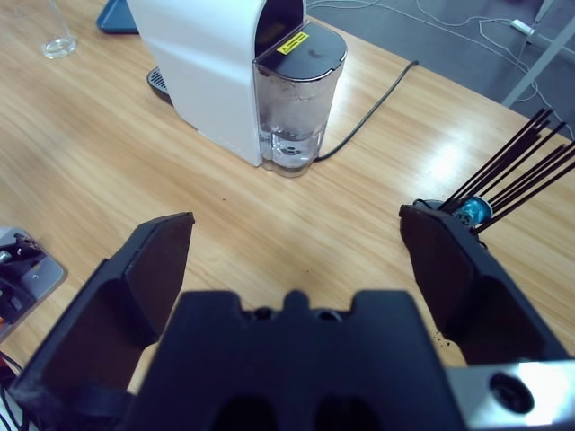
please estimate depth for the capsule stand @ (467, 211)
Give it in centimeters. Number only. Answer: 28.7
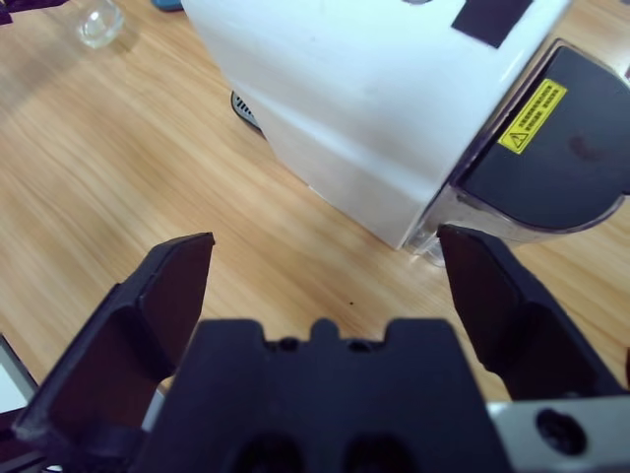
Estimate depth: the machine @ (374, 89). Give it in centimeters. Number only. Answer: 13.2
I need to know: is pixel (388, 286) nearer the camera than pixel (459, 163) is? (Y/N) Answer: N
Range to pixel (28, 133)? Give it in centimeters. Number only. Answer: 40.5
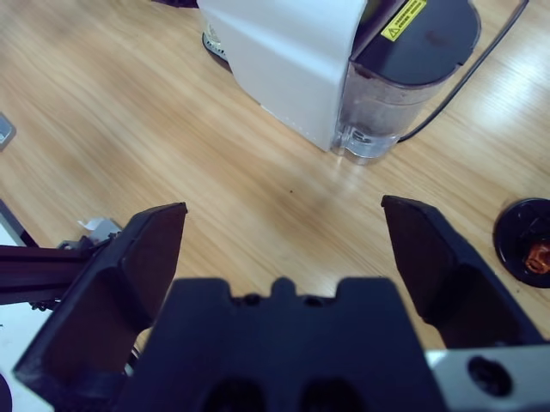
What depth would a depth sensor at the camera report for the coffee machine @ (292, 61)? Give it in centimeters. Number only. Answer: 23.5
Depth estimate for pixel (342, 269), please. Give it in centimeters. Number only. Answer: 32.9
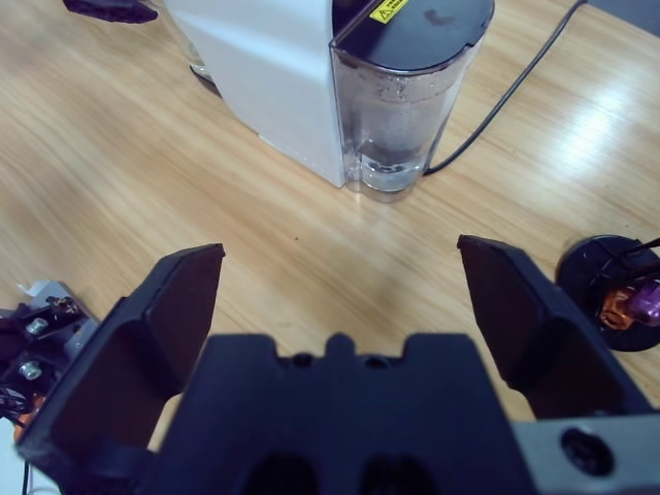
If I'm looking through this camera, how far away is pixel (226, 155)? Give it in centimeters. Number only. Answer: 36.7
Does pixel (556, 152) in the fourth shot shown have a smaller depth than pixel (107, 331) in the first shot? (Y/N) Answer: N
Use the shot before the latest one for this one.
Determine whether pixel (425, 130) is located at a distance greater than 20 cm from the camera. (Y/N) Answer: Y
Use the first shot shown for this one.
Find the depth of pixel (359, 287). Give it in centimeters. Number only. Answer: 34.5
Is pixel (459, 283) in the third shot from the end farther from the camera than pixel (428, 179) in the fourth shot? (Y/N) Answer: N
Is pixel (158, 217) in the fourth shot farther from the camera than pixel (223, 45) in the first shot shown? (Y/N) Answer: Y
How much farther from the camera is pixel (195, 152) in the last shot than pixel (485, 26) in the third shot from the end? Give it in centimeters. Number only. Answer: 26.9
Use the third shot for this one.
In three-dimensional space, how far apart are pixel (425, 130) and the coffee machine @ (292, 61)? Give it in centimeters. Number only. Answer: 22.1
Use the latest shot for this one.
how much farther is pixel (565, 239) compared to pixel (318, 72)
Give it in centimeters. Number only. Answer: 10.3
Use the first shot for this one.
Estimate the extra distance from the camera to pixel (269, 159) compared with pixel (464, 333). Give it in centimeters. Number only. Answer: 31.6
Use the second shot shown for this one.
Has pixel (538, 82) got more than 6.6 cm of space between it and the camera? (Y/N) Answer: Y
